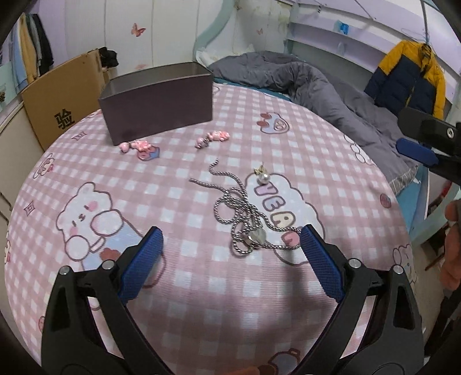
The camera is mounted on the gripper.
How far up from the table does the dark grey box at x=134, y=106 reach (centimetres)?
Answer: 6.7
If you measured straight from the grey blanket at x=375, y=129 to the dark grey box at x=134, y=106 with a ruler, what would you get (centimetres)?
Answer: 107.3
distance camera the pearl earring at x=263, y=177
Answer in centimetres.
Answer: 17.5
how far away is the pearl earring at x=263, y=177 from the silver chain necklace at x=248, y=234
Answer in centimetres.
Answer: 6.3
